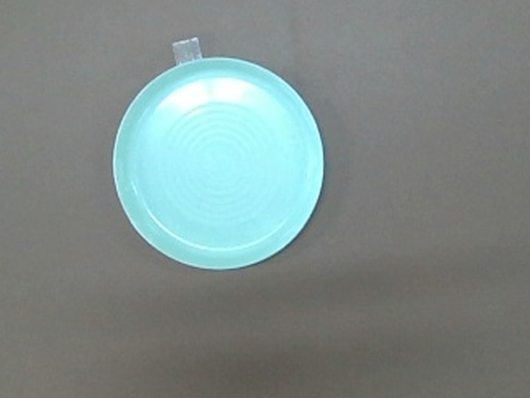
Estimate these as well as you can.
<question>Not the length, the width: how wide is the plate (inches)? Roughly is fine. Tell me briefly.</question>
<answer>It's about 7 in across.</answer>
